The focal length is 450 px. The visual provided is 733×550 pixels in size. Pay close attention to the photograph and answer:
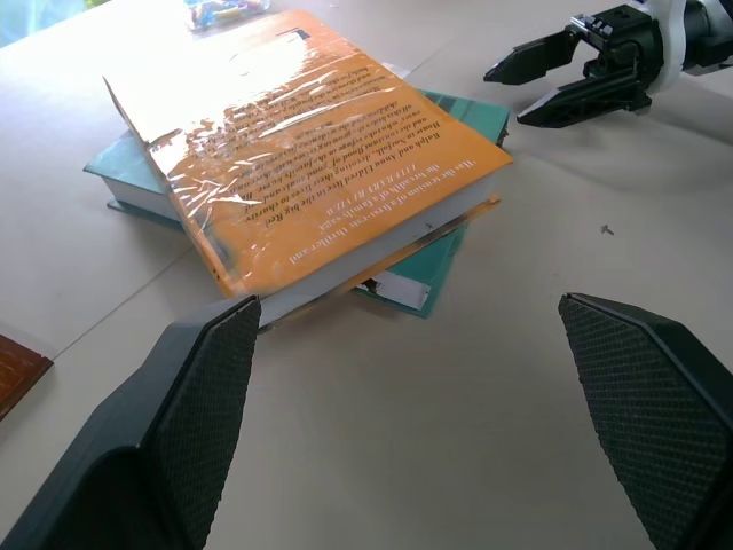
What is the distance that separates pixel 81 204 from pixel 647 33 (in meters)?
0.392

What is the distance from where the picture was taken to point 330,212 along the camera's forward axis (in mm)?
223

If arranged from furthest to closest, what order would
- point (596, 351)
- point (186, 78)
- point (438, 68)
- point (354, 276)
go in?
point (438, 68)
point (186, 78)
point (354, 276)
point (596, 351)

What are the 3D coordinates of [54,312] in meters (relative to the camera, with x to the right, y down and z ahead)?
(-0.181, 0.020, 0.261)

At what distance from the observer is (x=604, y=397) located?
0.282ft

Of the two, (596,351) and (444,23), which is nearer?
(596,351)

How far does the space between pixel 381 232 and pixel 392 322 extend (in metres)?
0.055

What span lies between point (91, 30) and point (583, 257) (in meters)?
0.540

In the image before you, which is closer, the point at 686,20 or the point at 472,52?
the point at 686,20

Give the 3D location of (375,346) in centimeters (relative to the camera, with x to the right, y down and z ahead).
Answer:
(0.4, 3.5, 23.6)

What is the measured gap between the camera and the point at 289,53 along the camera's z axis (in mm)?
313

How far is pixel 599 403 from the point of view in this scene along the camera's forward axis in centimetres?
8.8

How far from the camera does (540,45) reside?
33.4 centimetres

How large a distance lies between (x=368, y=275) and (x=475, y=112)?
151 millimetres

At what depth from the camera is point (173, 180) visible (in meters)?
0.248

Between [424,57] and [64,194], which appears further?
[424,57]

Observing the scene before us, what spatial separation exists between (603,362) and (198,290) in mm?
226

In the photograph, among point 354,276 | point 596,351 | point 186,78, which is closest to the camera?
point 596,351

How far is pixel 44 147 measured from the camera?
0.355 m

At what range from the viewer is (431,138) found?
0.825 ft

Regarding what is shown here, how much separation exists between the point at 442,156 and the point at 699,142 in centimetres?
21.6

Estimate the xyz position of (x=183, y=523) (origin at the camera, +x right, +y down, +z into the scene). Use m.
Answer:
(-0.025, 0.034, 0.063)

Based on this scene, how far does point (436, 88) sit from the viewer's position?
14.76 inches
